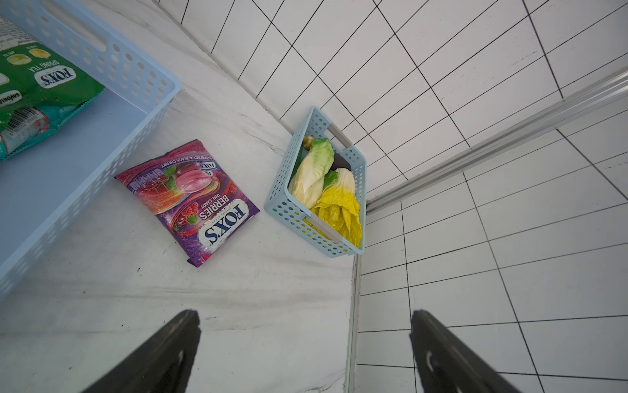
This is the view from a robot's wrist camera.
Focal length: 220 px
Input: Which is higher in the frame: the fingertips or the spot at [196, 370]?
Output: the fingertips
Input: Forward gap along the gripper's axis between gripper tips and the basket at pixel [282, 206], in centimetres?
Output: around 28.4 cm
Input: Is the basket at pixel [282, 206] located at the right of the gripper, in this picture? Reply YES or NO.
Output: NO
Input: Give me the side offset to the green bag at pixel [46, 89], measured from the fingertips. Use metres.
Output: left 0.291 m
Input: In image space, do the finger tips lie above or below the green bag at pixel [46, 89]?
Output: below
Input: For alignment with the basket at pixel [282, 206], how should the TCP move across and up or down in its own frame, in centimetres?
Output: left 4.4 cm, then down 10.4 cm
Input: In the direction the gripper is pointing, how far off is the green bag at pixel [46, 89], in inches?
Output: around 8.0 in
